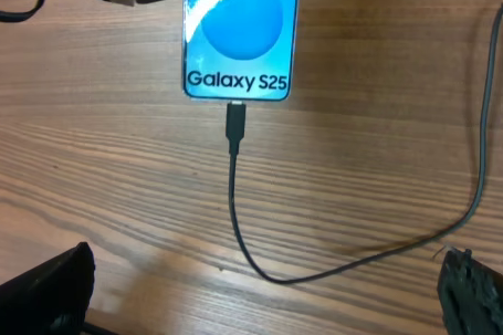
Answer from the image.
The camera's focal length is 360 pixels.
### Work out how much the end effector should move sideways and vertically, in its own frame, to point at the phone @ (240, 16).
left by 1.7 cm, then up by 4.7 cm

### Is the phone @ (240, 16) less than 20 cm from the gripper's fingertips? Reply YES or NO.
YES

